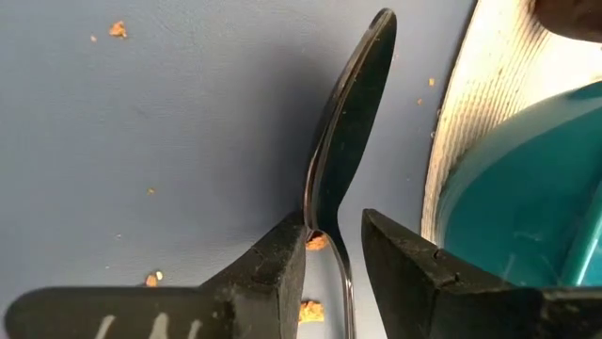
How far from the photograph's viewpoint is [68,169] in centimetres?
7.1

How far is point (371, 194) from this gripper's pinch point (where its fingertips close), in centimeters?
3.6

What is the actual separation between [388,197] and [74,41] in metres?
0.127

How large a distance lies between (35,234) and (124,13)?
0.184ft

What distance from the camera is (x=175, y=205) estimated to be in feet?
0.289

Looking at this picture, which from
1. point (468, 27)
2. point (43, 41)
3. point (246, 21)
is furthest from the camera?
point (468, 27)

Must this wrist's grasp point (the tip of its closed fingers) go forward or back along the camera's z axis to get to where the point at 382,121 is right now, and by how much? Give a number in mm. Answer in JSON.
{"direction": "forward", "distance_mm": 20}

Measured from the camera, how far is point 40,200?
0.070 meters

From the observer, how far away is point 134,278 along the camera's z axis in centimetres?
8.7

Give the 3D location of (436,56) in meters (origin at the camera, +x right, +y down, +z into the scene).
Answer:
(0.061, -0.053, 0.138)

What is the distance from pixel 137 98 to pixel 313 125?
5.7 centimetres

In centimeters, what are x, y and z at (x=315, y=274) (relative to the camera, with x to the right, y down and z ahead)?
(0.5, 4.3, 12.9)

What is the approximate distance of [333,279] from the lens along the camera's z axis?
13.6cm

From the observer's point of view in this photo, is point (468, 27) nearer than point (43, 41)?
No

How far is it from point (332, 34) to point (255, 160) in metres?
0.050

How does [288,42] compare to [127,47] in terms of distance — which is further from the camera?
[288,42]

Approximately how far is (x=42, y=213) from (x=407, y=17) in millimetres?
137

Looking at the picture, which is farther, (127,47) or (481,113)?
(481,113)

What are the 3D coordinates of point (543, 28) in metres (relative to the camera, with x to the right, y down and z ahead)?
(0.131, -0.078, 0.165)

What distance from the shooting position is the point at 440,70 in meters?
0.142

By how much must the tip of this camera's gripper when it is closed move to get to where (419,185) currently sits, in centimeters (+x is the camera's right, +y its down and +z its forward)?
(4.9, -1.2, 4.7)

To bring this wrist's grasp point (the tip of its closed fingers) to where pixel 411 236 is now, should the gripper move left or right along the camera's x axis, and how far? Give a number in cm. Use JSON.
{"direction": "right", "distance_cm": 1.8}

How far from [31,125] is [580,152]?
5.81 inches

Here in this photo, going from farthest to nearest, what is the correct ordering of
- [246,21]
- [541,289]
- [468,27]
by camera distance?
1. [468,27]
2. [246,21]
3. [541,289]

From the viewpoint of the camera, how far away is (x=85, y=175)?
7.4 cm

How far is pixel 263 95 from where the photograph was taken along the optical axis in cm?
9.5

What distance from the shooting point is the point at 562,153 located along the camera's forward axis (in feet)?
0.319
